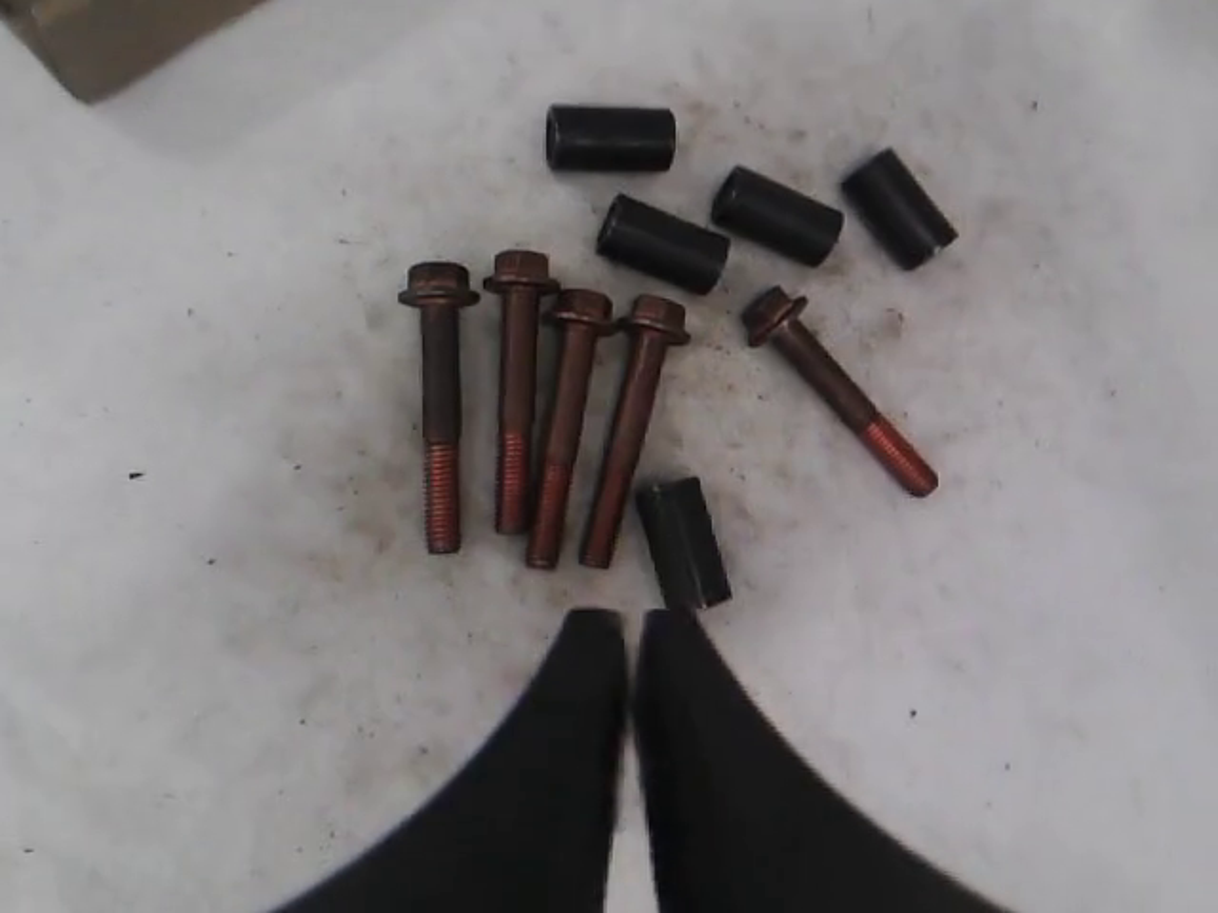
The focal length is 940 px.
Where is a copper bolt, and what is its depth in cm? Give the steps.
Pixel: (438, 286)
Opposite edges: (439, 263), (439, 554)
Size in pixels = 554 - 263 = 291 px
Actual size ≈ 7.3 cm
Depth = focal length × actual size / size in pixels = 940 × 7.3 / 291 = 23.6 cm
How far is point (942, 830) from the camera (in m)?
0.26
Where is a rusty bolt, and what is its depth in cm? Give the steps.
Pixel: (522, 280)
Opposite edges: (520, 252), (520, 533)
Size in pixels = 533 - 252 = 281 px
Actual size ≈ 7.2 cm
Depth = focal length × actual size / size in pixels = 940 × 7.2 / 281 = 24.1 cm
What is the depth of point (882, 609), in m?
0.26
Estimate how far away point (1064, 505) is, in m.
0.28
